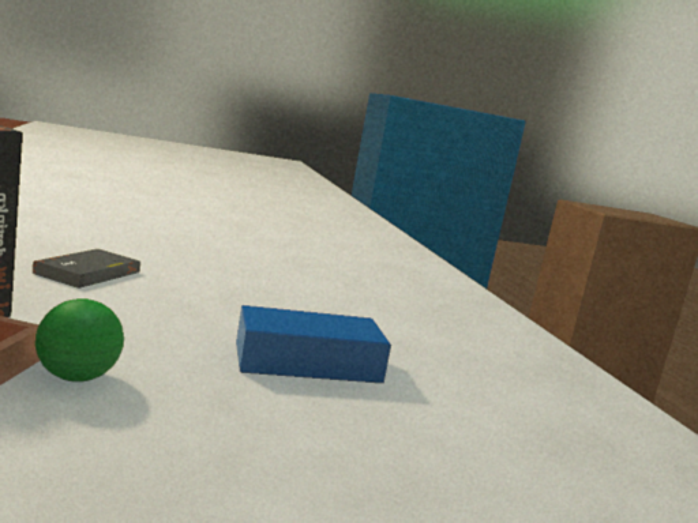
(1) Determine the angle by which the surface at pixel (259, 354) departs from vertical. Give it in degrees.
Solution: around 0°
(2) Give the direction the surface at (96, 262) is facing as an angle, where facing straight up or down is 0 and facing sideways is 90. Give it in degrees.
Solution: around 0°
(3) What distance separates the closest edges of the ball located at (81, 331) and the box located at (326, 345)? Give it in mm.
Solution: around 62 mm
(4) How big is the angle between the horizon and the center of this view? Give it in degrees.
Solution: around 13°
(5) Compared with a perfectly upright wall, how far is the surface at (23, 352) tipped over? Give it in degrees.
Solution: around 0°
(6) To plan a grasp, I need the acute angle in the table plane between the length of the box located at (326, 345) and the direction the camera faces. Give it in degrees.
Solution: around 76°
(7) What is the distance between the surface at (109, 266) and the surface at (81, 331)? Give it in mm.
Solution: around 184 mm
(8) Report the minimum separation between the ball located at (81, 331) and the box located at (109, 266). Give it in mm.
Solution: around 120 mm
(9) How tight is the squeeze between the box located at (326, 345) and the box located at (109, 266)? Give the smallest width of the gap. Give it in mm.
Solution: around 125 mm
